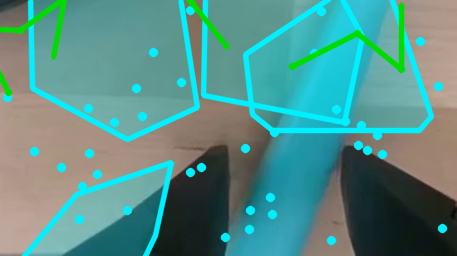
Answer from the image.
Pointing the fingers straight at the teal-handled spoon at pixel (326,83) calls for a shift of 0.006m to the right and 0.024m up.
